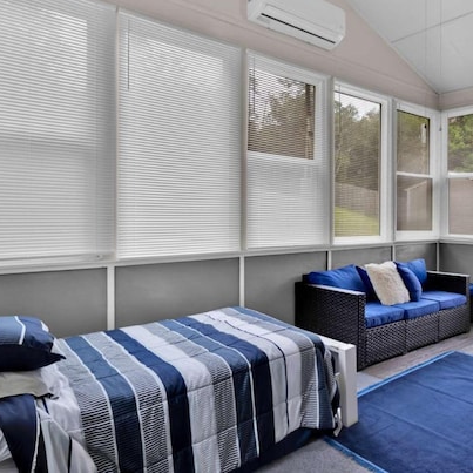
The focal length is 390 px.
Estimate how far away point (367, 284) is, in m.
4.020
